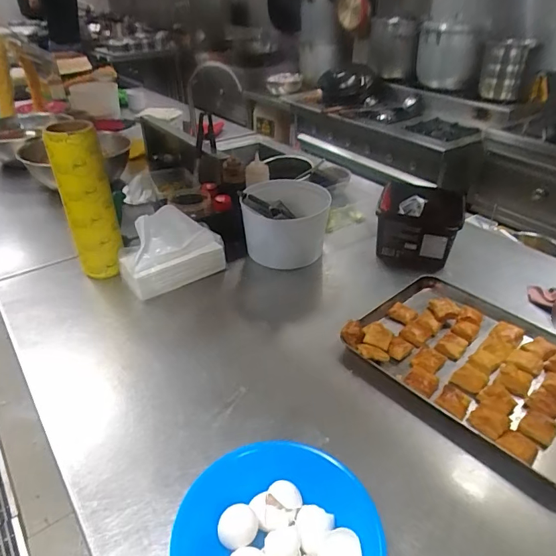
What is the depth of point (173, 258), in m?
0.872
